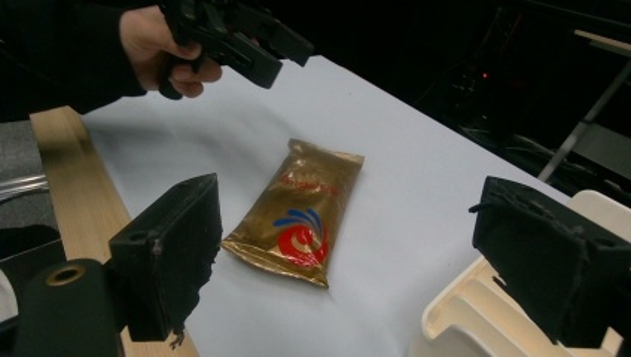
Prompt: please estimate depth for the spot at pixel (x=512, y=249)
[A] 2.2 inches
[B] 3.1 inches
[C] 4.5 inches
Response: B

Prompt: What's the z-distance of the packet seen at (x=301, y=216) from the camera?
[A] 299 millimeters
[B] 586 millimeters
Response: A

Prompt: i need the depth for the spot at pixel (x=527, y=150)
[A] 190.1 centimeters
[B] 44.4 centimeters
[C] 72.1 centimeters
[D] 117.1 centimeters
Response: A

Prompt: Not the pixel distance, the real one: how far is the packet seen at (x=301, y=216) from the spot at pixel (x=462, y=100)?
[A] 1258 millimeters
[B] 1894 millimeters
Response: B

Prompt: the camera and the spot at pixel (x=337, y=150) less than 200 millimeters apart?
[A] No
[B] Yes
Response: A

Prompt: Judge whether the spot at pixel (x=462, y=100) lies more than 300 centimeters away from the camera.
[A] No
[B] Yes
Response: A

